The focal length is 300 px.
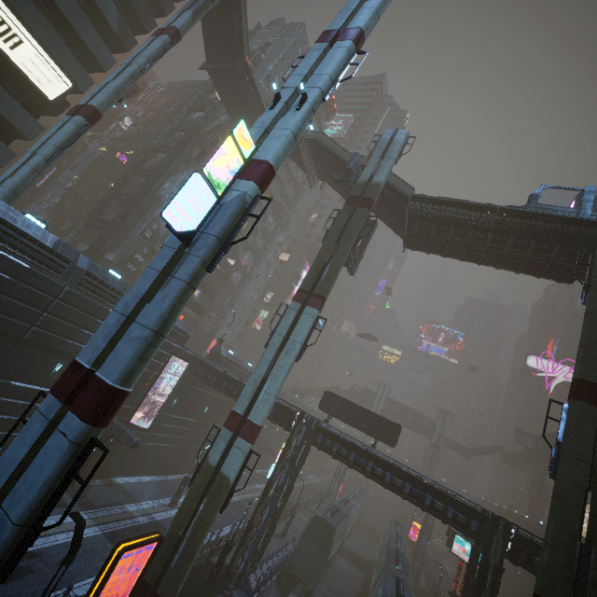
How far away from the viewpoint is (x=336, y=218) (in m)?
23.5

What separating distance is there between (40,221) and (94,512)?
1924 cm

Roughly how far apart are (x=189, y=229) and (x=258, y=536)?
22130mm

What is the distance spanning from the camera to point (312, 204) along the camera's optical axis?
66.9 metres

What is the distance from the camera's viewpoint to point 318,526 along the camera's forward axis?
26703 mm

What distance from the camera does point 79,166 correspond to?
4228 centimetres

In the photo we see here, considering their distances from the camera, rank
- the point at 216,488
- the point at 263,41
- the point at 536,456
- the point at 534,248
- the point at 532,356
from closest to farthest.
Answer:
the point at 216,488 < the point at 534,248 < the point at 263,41 < the point at 536,456 < the point at 532,356

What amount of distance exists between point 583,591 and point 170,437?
30315 millimetres

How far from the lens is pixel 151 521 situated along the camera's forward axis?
73.5 feet

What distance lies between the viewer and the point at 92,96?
1964cm

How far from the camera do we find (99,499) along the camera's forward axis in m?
21.8

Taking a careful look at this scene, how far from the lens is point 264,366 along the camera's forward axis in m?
19.0

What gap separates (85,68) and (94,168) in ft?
60.9

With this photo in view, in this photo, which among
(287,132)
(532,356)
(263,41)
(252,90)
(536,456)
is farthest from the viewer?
(532,356)

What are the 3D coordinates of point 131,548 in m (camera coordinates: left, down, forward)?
(6.25, 9.41, 11.21)

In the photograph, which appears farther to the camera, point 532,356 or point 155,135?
point 532,356

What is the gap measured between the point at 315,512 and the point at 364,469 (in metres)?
29.4

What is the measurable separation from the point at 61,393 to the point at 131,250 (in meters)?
27.5

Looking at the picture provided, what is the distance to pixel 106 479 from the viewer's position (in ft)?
81.1

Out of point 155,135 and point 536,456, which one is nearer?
point 155,135

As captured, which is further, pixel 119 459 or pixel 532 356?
pixel 532 356

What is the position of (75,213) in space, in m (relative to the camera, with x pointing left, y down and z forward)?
(28.44, -10.87, 38.00)

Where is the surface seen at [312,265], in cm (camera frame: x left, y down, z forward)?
(-105, -240, 2166)
